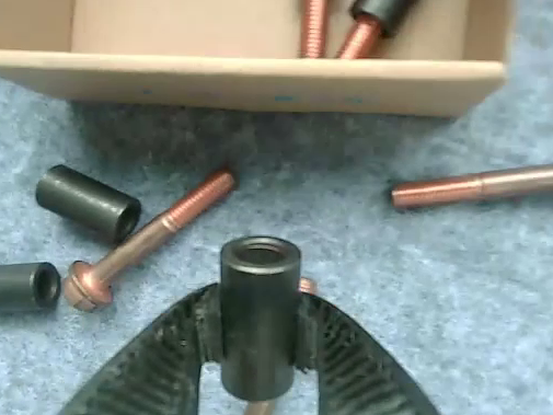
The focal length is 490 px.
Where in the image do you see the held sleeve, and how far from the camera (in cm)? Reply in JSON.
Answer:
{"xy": [258, 296], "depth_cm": 10.7}

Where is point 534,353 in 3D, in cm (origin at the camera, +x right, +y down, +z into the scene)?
(8.9, 5.0, 16.9)

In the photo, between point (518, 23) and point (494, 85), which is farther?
point (518, 23)

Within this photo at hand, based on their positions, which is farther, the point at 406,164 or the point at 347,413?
the point at 406,164

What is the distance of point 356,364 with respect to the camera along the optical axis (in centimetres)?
9.7

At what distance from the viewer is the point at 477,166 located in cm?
17.3

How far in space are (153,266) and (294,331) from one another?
9.4 cm

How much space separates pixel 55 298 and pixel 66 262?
15 millimetres

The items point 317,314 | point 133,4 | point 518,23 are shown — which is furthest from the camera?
point 133,4

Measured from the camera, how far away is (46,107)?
200mm

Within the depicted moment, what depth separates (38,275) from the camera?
7.44 inches

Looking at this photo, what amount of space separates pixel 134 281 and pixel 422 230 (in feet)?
0.365

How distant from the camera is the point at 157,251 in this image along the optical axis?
0.192m

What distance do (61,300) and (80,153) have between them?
0.059 metres

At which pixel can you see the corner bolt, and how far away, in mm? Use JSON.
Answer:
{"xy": [505, 181], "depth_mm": 162}

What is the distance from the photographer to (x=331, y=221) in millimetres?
181

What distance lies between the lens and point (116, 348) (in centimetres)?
19.6

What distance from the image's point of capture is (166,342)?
3.98 inches

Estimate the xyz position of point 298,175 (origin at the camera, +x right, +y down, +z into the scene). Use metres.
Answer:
(0.008, -0.012, 0.183)
